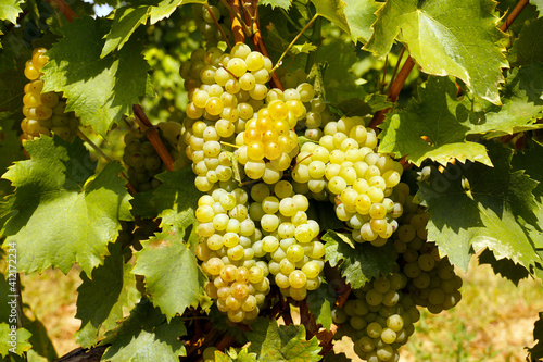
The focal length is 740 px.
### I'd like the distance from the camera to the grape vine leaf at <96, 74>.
Along the camera's viewing axis, the grape vine leaf at <96, 74> is 605 millimeters out.

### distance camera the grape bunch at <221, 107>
The camera is separated from the grape bunch at <221, 107> by 568 millimeters.

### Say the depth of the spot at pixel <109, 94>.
From the lens, the spot at pixel <109, 94> is about 595 millimeters away.

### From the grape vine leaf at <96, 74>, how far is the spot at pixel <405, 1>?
The distance of the grape vine leaf at <96, 74> from the spot at pixel <405, 1> is about 252 millimeters.

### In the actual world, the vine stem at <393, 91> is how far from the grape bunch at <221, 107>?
A string stretched from the vine stem at <393, 91> to the grape bunch at <221, 107> would measure 145 millimeters.

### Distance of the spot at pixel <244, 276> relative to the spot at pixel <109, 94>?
The actual distance between the spot at pixel <109, 94> and the spot at pixel <244, 276> is close to 183 millimeters.

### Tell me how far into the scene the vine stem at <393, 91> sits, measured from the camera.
The camera is separated from the vine stem at <393, 91> by 608 millimeters.

